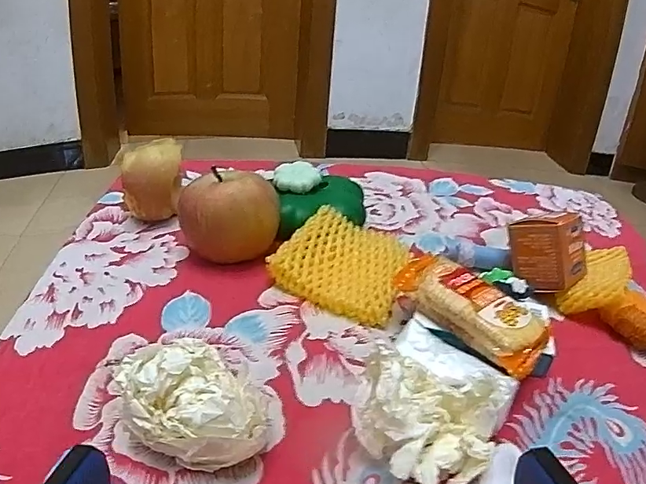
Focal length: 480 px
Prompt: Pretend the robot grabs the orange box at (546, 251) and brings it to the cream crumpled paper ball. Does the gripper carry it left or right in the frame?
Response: Left

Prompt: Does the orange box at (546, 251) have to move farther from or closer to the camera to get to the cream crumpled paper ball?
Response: Closer

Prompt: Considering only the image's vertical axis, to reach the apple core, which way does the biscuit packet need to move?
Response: Up

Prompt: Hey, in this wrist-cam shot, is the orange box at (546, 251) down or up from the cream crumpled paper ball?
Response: Up

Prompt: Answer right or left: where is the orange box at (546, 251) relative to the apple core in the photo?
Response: Right

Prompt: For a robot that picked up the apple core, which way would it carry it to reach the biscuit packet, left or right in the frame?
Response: Right

